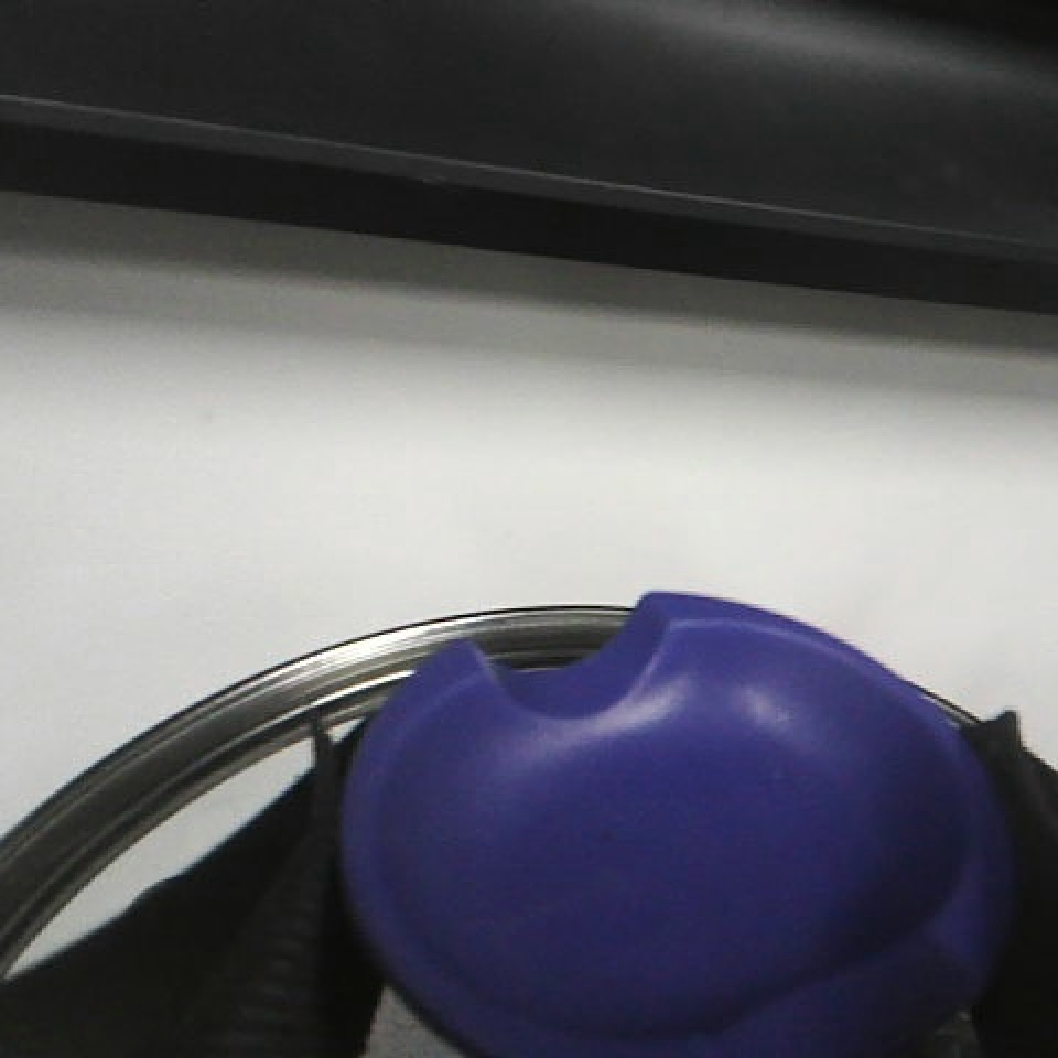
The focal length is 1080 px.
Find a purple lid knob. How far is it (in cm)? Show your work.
Location: (704, 838)
Opposite edges: (344, 826), (1003, 826)
Span in the image = 1003 − 344 = 659 px
Physical span ≈ 5.8 cm
Depth = focal length × physical span / span in the image = 1080 × 5.8 / 659 = 9.5 cm
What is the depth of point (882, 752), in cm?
10.5
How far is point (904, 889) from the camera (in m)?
0.097
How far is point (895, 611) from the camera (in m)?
0.467
